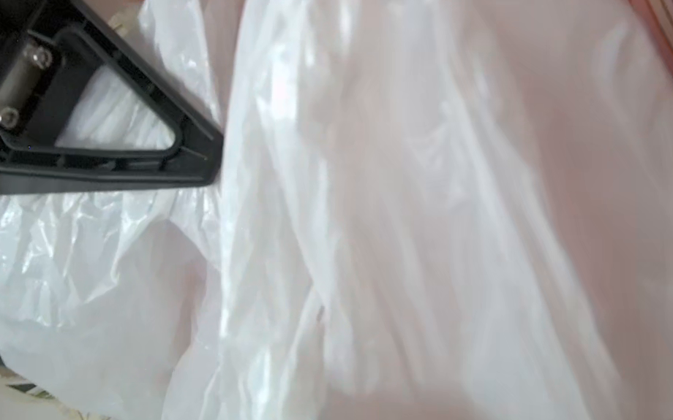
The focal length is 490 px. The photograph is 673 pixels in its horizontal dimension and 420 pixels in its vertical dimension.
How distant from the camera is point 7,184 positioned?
138 mm

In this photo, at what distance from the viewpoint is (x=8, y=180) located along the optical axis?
0.445ft

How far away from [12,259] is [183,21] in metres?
0.096

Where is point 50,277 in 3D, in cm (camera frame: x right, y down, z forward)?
(-9.7, 2.1, 15.6)

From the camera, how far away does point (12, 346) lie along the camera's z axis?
168mm

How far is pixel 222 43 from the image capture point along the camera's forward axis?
142 mm

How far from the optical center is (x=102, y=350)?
0.170 meters

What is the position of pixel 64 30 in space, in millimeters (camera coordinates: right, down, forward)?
(-86, -53, 143)

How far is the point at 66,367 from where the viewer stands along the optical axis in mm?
173

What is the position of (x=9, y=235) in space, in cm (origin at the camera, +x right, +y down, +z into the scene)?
(-11.1, 0.8, 15.5)

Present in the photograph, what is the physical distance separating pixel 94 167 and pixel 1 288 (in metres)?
0.061

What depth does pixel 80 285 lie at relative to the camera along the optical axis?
0.156 metres

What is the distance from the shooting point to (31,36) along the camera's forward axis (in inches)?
5.55

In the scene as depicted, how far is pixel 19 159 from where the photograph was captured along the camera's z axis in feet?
0.442
